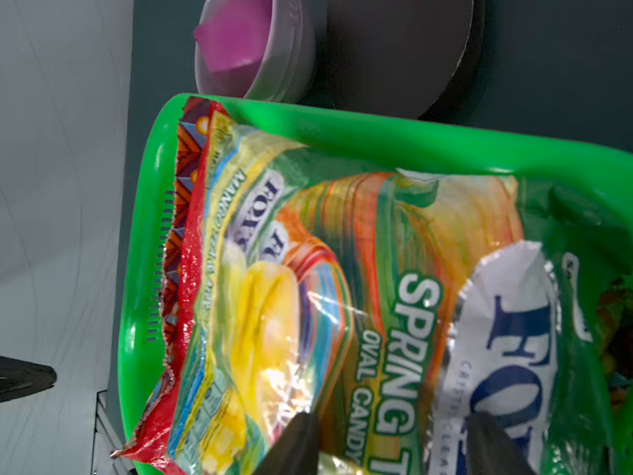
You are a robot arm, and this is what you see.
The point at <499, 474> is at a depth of 6 cm.
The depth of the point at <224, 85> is 29 cm.
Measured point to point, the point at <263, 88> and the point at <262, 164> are 14 cm apart.
